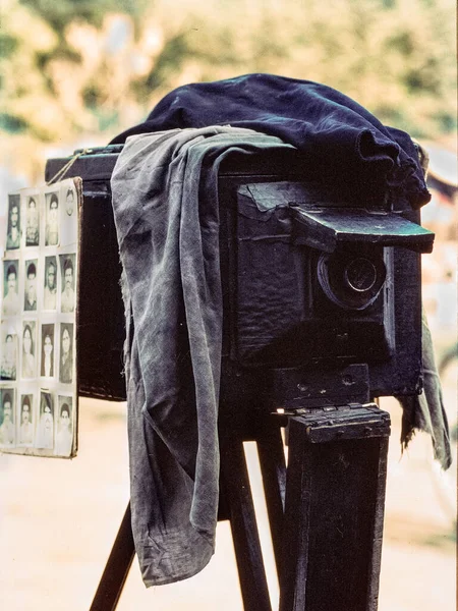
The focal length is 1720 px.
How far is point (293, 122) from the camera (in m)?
1.600
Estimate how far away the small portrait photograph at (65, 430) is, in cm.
162.9
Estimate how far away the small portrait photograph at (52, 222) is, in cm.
167.0
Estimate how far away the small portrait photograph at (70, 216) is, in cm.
163.1
